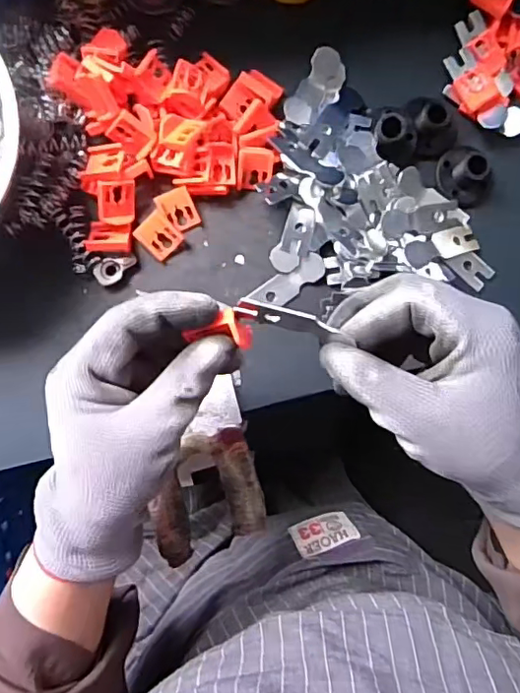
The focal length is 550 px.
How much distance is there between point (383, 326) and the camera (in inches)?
10.07

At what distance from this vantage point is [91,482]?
26.0 cm

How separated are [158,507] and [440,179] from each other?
1.014 ft

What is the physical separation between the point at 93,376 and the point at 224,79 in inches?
10.11

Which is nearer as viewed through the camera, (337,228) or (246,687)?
(246,687)

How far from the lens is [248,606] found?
43.1 centimetres

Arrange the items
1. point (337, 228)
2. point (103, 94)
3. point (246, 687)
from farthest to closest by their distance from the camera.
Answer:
1. point (337, 228)
2. point (103, 94)
3. point (246, 687)

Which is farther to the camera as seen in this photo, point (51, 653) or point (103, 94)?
point (103, 94)

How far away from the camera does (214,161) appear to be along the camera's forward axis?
38.8 cm

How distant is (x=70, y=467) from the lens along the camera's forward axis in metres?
0.26

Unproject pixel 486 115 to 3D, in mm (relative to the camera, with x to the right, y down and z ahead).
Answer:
(166, -170, 407)

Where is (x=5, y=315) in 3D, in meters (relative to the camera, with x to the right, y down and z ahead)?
(-0.179, -0.022, 0.388)

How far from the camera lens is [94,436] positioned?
257 mm

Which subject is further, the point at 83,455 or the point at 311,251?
the point at 311,251

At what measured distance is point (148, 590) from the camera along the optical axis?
0.51m

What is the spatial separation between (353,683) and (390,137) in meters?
0.34

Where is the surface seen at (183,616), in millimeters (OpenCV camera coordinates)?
(-63, 225, 460)

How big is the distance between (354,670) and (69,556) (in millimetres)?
154

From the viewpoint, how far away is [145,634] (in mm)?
496

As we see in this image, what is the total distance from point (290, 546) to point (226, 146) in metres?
0.33

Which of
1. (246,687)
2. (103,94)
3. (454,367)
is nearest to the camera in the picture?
(454,367)

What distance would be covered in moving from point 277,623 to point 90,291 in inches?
9.80

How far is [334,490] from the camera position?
59.9cm
